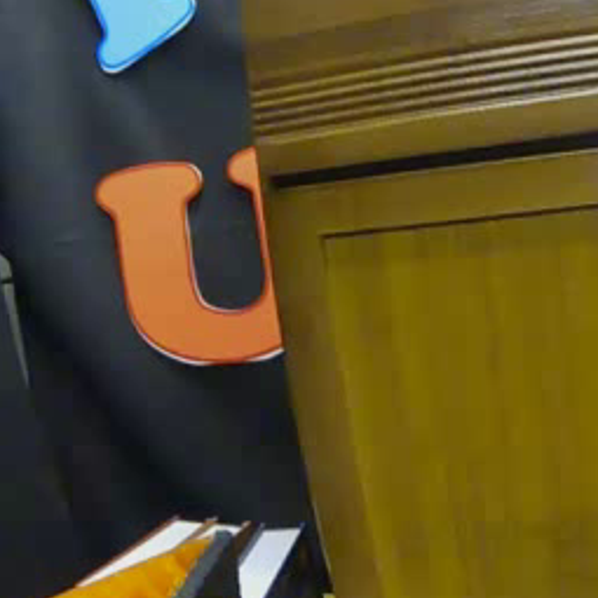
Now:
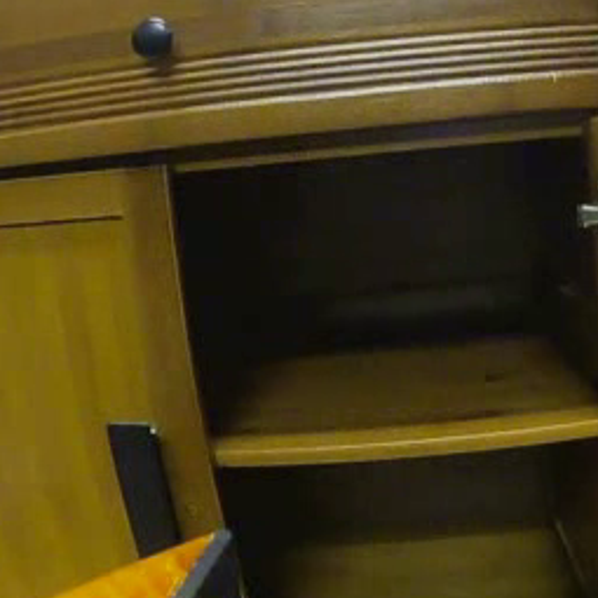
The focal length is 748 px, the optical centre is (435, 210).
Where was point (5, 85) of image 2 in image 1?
[518, 41]
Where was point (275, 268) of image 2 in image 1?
out of view
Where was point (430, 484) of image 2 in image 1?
out of view
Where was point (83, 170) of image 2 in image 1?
out of view
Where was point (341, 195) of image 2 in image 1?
out of view
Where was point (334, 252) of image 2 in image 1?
out of view
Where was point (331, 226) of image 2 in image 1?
out of view
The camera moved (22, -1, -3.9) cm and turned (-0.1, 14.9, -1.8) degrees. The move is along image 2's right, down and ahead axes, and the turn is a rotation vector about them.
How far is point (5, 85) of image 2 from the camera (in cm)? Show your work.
Match in image 1: (518, 41)
Lens distortion: too large to triangulate
Depth by eye ≈ 41.5 cm
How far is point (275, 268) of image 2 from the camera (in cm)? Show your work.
Match in image 1: out of view, so can't triangulate
Depth by eye ≈ 82.0 cm
